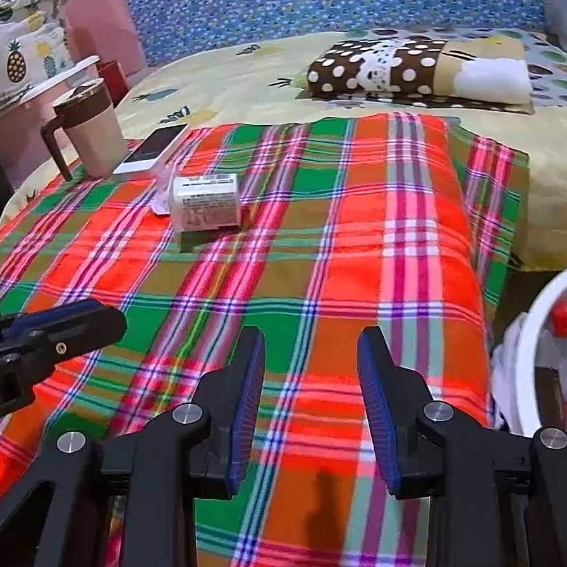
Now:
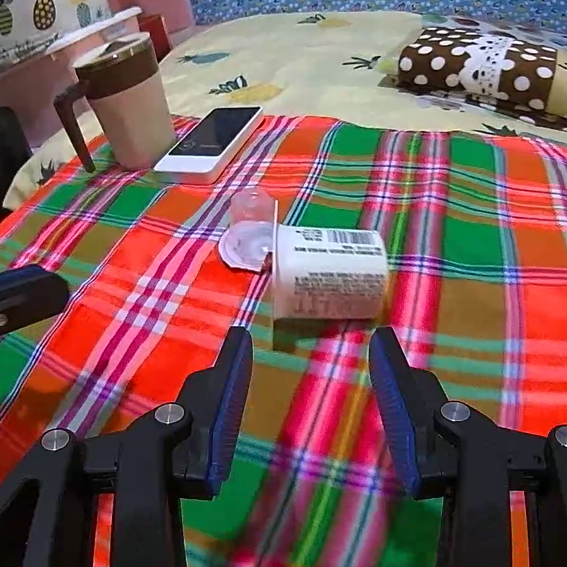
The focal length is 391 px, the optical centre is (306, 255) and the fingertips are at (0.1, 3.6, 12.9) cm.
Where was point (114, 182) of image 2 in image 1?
[86, 187]
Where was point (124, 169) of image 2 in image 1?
[92, 178]
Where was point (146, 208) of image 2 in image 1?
[107, 197]
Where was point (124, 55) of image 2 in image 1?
[87, 95]
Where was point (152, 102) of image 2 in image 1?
[109, 129]
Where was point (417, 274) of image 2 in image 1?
[272, 201]
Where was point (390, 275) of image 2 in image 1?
[255, 205]
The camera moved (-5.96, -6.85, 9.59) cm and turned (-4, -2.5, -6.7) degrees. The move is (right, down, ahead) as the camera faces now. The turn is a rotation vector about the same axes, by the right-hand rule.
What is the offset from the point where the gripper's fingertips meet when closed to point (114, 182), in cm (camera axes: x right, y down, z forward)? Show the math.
Same point in image 1: (86, 187)
Lens distortion: too large to triangulate
Estimated depth ≈ 26.8 cm
Right of the camera ≈ -14.6 cm
Down from the camera ≈ -5.5 cm
Offset = (right, down, depth) − fingertips = (-14.6, -5.5, 26.8) − (0.1, 3.6, 12.9) = (-14.7, -9.1, 13.9) cm
If I closed now, would that point be between the fingertips? no
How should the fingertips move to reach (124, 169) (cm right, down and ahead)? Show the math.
Same point in image 1: (92, 178)
Lens distortion: too large to triangulate
Estimated depth ≈ 28.1 cm
Right of the camera ≈ -14.5 cm
Down from the camera ≈ -6.8 cm
Offset = (right, down, depth) − fingertips = (-14.5, -6.8, 28.1) − (0.1, 3.6, 12.9) = (-14.6, -10.4, 15.2) cm
If I closed now, would that point be between the fingertips? no
